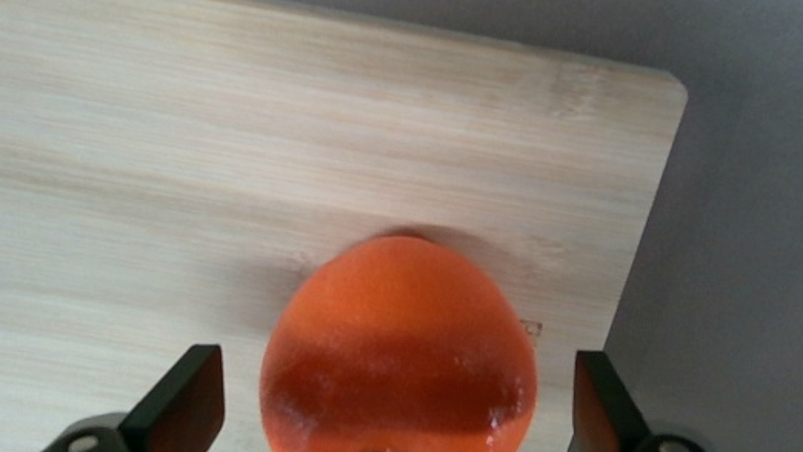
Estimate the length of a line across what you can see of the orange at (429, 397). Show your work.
Physical size ≈ 7.0 cm
Opposite edges: (279, 323), (519, 442)
Size in the image = √((519 − 279)² + (442 − 323)²) = 268 px
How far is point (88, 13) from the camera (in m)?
0.165
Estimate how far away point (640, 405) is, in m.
0.222
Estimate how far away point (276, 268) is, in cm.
19.2
